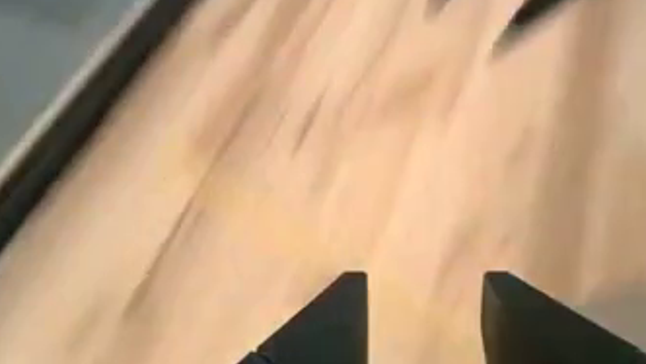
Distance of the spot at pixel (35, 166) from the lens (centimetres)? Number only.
44.3
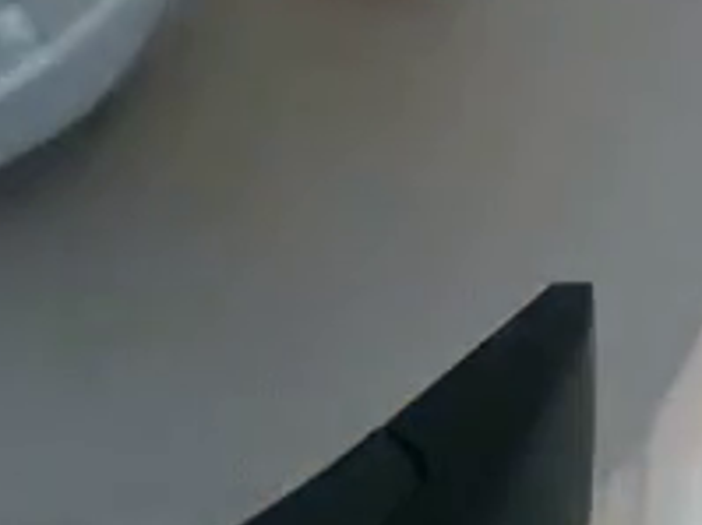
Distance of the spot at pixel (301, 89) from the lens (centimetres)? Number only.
29.9
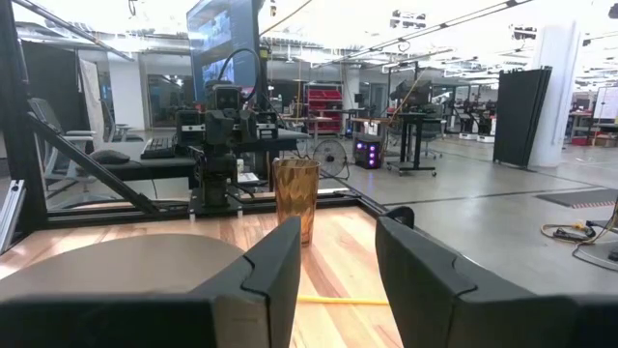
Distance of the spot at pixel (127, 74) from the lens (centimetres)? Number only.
536.7
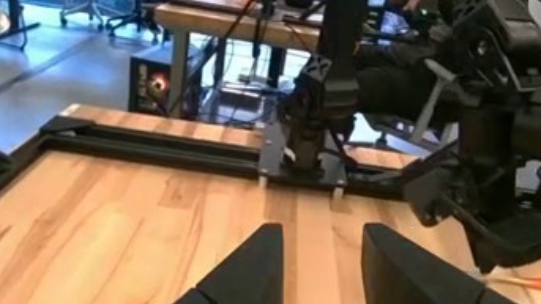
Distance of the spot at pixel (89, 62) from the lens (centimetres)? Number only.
376.7
